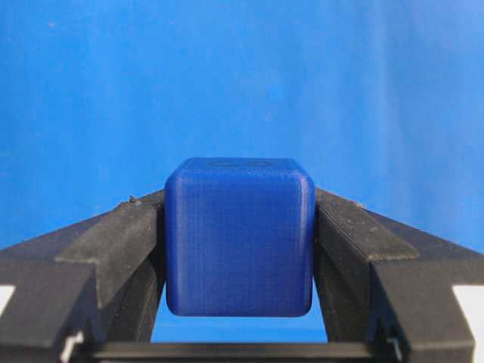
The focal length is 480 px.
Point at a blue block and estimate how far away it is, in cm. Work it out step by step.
Position in the image: (238, 237)
Edges: (164, 237), (313, 237)
Apparent span = 313 - 164 = 149 px
True span: about 4.1 cm
Depth = focal length * true span / apparent span = 480 * 4.1 / 149 = 13.2 cm
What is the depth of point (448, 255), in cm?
9.4
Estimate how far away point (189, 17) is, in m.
0.36
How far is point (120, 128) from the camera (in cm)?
36.7
